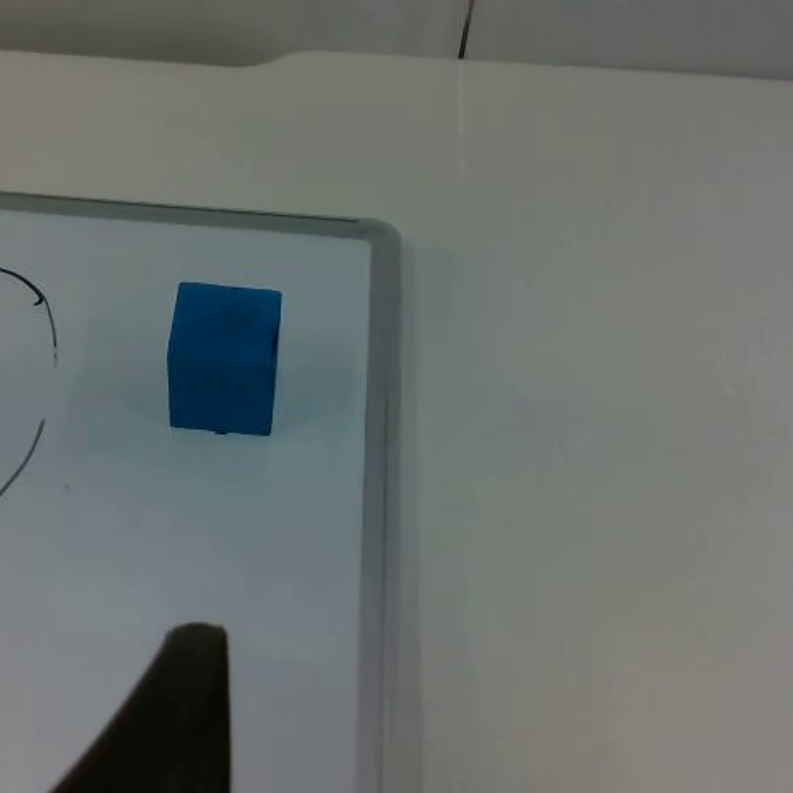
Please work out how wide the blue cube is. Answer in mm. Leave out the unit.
49
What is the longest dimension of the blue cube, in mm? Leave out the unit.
68
